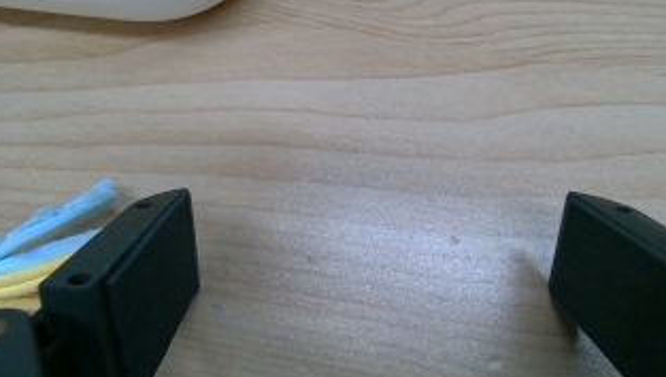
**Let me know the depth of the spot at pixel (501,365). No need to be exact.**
Looks like 0.09 m.

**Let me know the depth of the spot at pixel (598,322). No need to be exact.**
Looks like 0.08 m.

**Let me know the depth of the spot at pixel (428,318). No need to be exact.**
Looks like 0.10 m.

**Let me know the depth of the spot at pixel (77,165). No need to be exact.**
Looks like 0.12 m.

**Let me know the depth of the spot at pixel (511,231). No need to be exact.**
Looks like 0.11 m.

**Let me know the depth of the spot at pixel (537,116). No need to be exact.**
Looks like 0.12 m.

